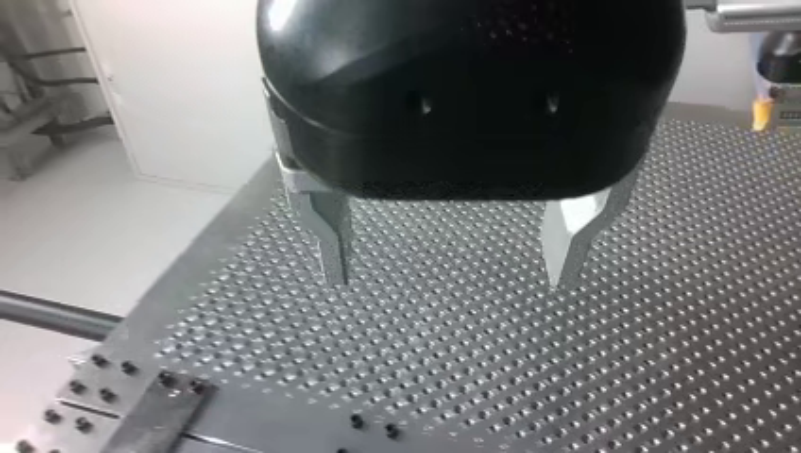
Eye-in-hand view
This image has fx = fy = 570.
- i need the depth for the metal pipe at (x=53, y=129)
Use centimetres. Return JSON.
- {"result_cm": 207.4}
